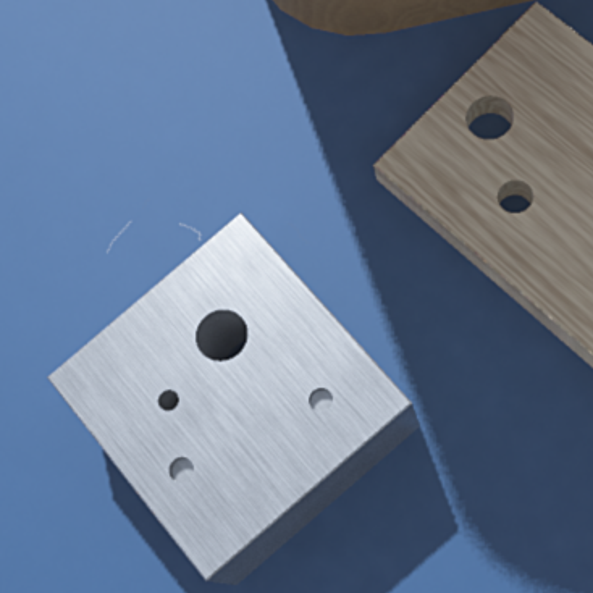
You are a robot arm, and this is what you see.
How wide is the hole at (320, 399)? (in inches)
0.3
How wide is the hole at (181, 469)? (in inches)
0.3
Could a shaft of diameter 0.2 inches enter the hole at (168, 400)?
yes
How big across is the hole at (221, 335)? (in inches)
0.7
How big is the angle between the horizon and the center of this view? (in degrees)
69
